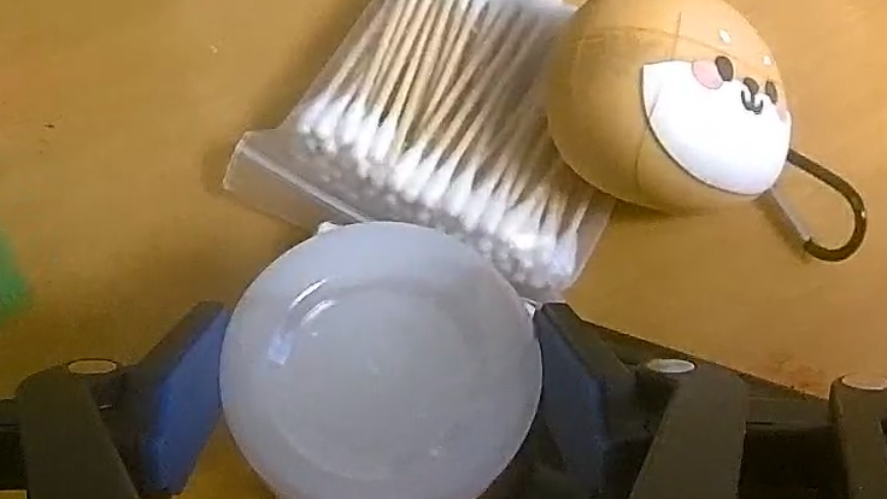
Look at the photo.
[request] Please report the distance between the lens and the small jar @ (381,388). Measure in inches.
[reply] About 5.4 inches.
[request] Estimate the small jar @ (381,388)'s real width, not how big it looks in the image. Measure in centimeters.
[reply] About 5.2 centimeters.
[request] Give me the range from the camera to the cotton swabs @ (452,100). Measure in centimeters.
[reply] About 22.0 centimeters.
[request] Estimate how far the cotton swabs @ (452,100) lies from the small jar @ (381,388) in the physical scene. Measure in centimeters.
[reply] About 9.7 centimeters.
